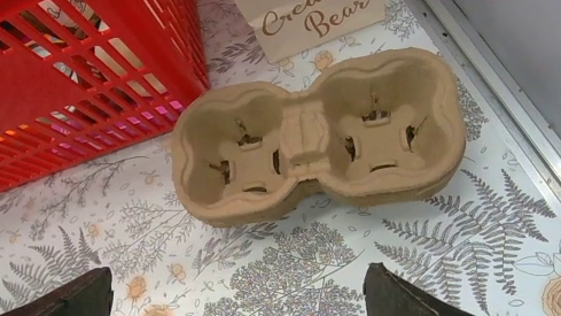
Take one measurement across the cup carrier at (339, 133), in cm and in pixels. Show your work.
Physical span ≈ 21.3 cm
Opposite edges: (171, 158), (461, 116)
Apparent span = √((461 − 171)² + (158 − 116)²) = 293 px
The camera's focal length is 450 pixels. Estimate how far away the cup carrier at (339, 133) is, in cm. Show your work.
Depth = focal length × physical span ÷ apparent span = 450 × 21.3 ÷ 293 = 32.7 cm
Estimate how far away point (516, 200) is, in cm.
33.4
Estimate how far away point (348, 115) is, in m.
0.354
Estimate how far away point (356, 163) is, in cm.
34.6
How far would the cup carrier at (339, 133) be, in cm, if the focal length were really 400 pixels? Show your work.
Depth = focal length × physical span ÷ apparent span = 400 × 21.3 ÷ 293 = 29.1 cm
